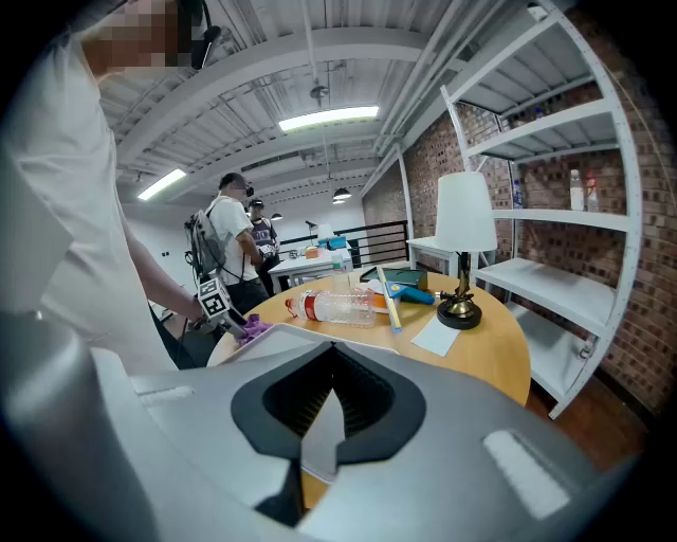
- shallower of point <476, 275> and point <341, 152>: Point <476, 275>
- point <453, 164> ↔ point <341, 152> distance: 2.53 meters
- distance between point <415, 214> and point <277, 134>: 2.96 meters
